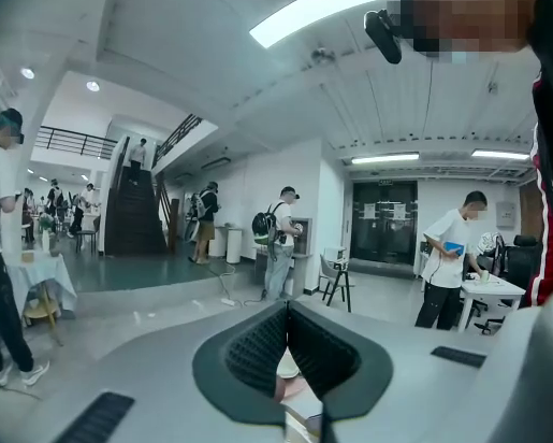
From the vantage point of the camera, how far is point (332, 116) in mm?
2311

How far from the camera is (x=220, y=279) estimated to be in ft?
8.107

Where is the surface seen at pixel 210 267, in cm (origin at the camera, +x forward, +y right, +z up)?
(294.9, -125.6, -87.1)

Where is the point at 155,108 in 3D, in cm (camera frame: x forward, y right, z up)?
(448.3, -449.3, 413.0)

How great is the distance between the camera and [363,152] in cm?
305.9

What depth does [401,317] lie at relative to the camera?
1801 mm

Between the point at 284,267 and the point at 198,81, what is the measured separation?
2.793m

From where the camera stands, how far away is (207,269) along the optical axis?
2790mm

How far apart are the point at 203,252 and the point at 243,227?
1115 mm

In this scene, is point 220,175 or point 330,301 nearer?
point 330,301

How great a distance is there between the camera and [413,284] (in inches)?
118.09

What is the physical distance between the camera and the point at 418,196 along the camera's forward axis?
3.751m

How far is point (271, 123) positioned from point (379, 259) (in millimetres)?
4746

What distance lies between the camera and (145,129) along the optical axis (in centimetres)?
579.3

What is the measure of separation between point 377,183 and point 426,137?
2.449m

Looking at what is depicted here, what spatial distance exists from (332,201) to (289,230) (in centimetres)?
168.9

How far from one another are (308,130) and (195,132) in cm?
239.9

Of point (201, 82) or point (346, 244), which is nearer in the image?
point (201, 82)

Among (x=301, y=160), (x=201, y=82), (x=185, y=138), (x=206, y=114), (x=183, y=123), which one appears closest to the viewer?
(x=201, y=82)

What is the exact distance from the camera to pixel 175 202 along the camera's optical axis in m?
3.617

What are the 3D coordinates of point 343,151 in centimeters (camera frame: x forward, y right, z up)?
(333.2, 149.3, 160.2)

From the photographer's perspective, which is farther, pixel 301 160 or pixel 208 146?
pixel 208 146

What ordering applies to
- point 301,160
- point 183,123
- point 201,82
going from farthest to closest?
point 183,123 > point 301,160 > point 201,82
